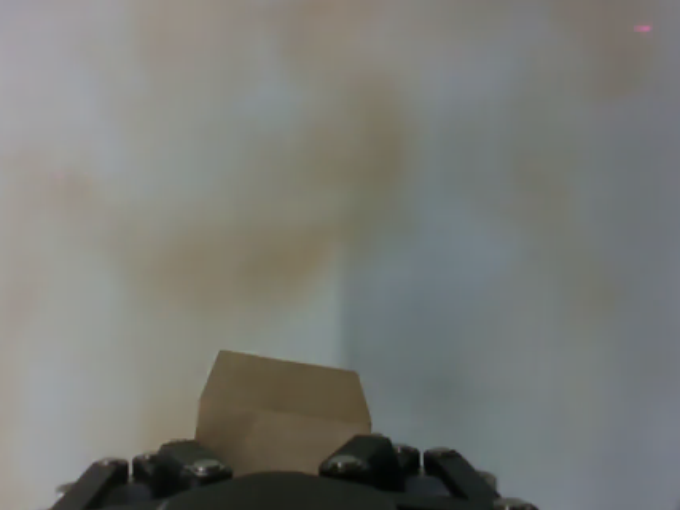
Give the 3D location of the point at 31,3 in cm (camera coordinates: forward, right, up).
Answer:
(33.7, -14.8, 12.1)

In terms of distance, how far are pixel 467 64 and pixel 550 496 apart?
0.212 metres

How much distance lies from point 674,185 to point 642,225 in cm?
2.3

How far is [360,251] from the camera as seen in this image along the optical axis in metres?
0.349

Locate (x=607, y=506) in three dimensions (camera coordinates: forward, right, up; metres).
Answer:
(0.362, 0.129, -0.122)

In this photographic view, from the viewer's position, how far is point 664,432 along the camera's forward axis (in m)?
0.358

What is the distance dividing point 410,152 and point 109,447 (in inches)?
8.36

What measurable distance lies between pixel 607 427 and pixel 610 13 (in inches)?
7.60

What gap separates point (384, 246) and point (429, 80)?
0.080m

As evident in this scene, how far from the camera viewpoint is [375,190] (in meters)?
0.346

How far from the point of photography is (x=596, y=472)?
360 millimetres

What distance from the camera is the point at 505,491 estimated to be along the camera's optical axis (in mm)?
363

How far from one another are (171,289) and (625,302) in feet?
0.714

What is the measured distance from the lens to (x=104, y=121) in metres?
0.344

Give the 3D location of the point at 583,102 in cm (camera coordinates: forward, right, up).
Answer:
(33.9, 11.1, 7.0)

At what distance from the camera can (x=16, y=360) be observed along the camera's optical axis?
0.360m

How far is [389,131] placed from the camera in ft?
1.123

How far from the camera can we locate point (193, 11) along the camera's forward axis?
337mm
